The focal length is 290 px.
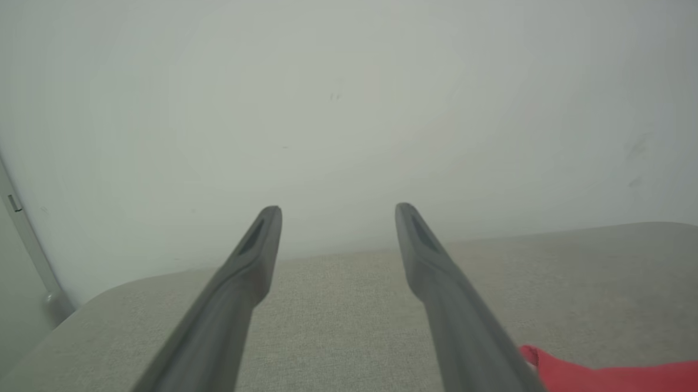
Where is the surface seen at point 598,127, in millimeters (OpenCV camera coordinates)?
(573, -157, 632)

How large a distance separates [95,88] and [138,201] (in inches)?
8.89

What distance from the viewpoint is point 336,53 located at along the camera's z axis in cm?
53.4

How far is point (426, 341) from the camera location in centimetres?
29.3

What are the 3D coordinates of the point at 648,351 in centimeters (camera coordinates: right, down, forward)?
(28.6, 14.9, 25.5)

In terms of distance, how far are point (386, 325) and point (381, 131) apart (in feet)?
1.272

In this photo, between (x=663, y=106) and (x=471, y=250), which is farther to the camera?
(x=663, y=106)

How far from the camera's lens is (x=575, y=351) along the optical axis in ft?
0.869

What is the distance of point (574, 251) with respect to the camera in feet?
1.430

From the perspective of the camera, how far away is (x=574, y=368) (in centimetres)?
23.4

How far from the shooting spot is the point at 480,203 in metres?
0.664

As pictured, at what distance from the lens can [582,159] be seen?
654 millimetres

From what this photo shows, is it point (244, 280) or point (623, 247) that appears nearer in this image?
point (244, 280)

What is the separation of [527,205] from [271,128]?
0.609 meters

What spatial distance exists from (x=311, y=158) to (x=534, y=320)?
0.451 meters

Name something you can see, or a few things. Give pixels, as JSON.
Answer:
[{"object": "grey vertical rail", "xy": [17, 224]}]

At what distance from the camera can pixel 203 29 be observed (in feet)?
1.642

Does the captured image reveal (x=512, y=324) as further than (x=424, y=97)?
No
